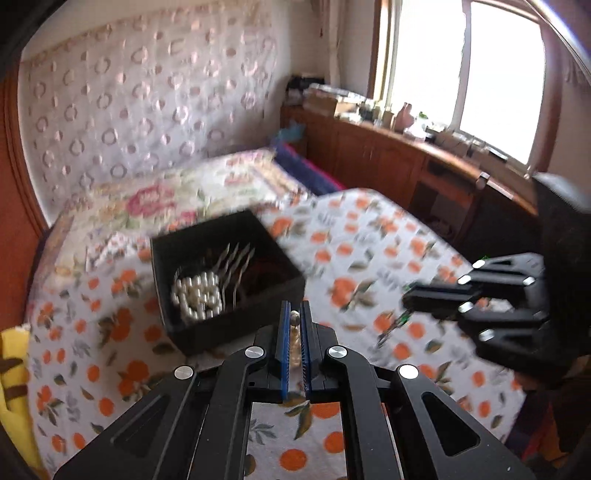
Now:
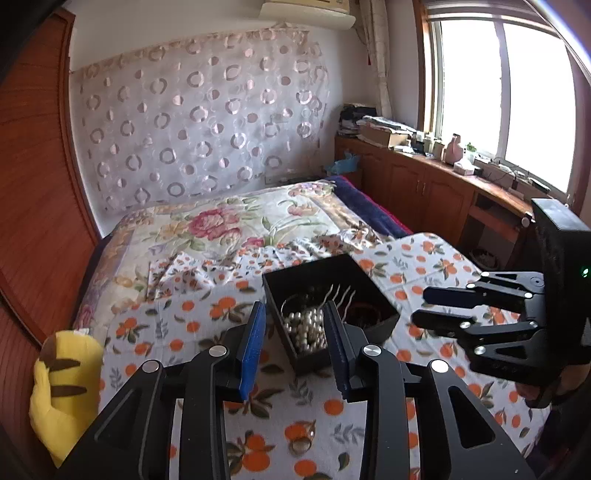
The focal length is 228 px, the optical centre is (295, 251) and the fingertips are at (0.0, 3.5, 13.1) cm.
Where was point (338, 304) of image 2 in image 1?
[235, 266]
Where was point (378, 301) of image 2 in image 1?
[280, 261]
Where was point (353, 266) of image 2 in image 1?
[253, 222]
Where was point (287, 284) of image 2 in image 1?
[180, 249]
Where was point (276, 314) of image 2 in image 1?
[156, 281]
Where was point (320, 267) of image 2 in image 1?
[215, 225]
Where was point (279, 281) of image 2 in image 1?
[171, 246]
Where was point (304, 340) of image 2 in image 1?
[188, 310]
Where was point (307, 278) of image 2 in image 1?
[202, 240]
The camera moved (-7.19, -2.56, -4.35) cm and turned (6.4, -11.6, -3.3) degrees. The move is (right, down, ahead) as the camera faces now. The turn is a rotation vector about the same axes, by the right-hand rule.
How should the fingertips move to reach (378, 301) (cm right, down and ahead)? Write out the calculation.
Same point in image 1: (280, 261)
Lens distortion: too large to triangulate
Depth ≈ 26.2 cm
Right of the camera ≈ 10.2 cm
Down from the camera ≈ 6.2 cm
Offset = (right, down, depth) - fingertips = (10.2, 6.2, 26.2) - (0.0, 3.5, 13.1) = (10.2, 2.7, 13.1) cm
Between the fingers? no
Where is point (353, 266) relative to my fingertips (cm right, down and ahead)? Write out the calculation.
Same point in image 1: (253, 222)
Lens distortion: small
Without the rotation = (253, 222) rotated by (-6.4, 11.6, 3.3) degrees = (301, 247)
Disparity in x = 301 - 353 = -52 px
Pixels from centre = 301 - 295 = 6 px
Depth = (focal length × move right - pixels from centre × move ahead) / disparity = (228 × (-7.19) - 6 × (-4.35)) / (-52) = (-1639.32 - (-26.1)) / (-52) = -1613.22 / (-52) = 31.0 cm
Right of the camera ≈ 8.1 cm
Down from the camera ≈ 2.1 cm
Offset = (right, down, depth) - fingertips = (8.1, 2.1, 31.0) - (0.0, 3.5, 13.1) = (8.1, -1.4, 17.9) cm
Between the fingers? no
